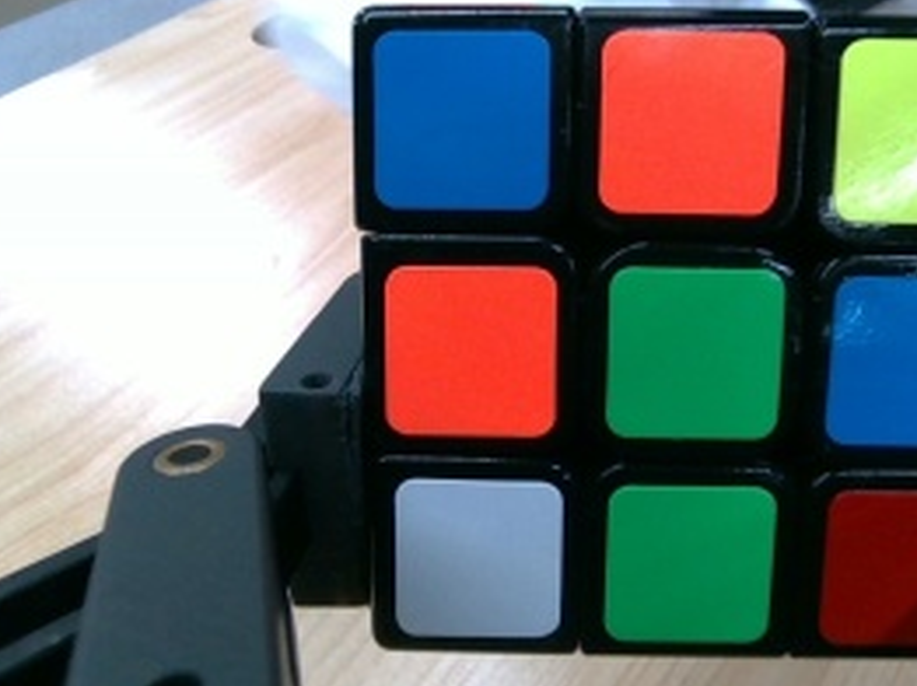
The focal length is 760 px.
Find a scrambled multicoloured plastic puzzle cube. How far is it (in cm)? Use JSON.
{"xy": [694, 201], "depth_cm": 6.8}
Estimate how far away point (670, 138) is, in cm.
6.7
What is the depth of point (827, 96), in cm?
6.6
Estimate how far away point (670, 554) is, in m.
0.075
